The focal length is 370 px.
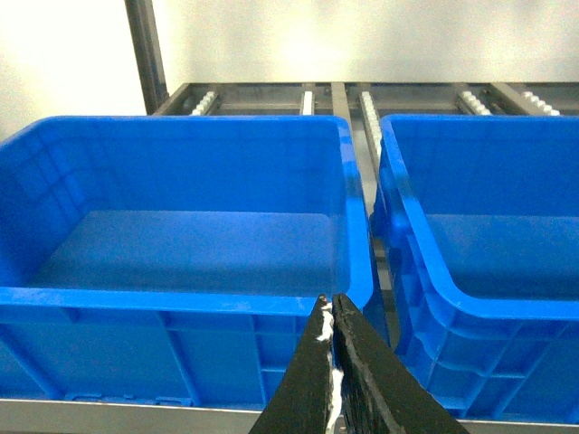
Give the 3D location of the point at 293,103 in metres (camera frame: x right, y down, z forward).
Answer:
(-0.005, -0.369, 1.091)

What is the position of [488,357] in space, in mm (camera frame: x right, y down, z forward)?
(138, 95, 258)

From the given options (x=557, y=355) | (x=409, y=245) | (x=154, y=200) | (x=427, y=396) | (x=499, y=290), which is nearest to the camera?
(x=427, y=396)

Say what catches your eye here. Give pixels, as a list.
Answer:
- blue crate (181,304)

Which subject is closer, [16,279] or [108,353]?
[108,353]

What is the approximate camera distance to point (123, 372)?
301 millimetres

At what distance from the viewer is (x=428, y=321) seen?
0.907 ft

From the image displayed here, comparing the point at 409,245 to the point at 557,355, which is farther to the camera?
the point at 409,245

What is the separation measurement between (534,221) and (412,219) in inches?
14.13

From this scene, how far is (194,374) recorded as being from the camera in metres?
0.294

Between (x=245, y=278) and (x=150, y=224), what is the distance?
0.618ft

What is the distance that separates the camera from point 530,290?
455 millimetres

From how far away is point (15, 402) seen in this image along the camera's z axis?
329 millimetres

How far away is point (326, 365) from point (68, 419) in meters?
0.370

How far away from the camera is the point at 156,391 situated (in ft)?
1.052

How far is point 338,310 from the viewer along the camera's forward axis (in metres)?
0.090

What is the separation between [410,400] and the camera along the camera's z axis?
2.46 inches

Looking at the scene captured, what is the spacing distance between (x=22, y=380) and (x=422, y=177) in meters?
0.507
